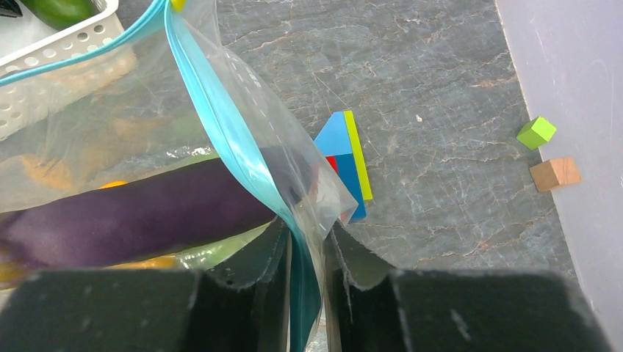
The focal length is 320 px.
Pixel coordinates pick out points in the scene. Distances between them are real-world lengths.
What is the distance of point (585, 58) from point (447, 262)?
292mm

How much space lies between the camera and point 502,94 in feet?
1.315

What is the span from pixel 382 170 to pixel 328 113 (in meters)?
0.089

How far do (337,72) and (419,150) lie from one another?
0.437 ft

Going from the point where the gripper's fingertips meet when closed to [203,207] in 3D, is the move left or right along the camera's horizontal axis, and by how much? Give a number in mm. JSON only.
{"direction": "left", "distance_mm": 64}

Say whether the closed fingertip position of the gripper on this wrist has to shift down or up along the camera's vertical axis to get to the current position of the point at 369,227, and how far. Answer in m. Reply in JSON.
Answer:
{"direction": "down", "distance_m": 0.035}

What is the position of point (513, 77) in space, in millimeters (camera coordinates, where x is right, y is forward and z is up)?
(267, 412, 131)

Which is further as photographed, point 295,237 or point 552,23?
point 552,23

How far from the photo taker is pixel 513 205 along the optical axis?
0.353 meters

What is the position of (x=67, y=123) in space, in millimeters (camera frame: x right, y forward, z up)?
(-247, 321, 55)

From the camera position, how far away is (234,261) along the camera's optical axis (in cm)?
8.4

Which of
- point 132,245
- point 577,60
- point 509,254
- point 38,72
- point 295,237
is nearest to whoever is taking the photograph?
point 295,237

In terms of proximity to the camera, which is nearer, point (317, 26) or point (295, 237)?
point (295, 237)

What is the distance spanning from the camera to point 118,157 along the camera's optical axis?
32.2 cm

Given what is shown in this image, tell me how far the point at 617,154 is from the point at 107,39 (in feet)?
1.714

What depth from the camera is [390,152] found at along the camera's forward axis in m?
0.355

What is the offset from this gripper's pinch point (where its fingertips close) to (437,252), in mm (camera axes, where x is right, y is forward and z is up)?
(133, 176, -61)

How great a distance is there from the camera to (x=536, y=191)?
36.2 centimetres

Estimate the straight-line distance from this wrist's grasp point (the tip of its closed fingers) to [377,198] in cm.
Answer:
20.0

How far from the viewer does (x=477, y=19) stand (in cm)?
43.7

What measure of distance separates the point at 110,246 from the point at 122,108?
0.723ft

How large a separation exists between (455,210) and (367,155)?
0.111 meters

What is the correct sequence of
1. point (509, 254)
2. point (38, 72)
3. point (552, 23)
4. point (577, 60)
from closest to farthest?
point (38, 72) < point (509, 254) < point (577, 60) < point (552, 23)

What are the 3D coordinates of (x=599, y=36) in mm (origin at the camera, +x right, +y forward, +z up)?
(322, 351, 157)

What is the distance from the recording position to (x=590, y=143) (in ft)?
1.178

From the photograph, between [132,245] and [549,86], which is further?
[549,86]

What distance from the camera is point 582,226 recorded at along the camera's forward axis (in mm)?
353
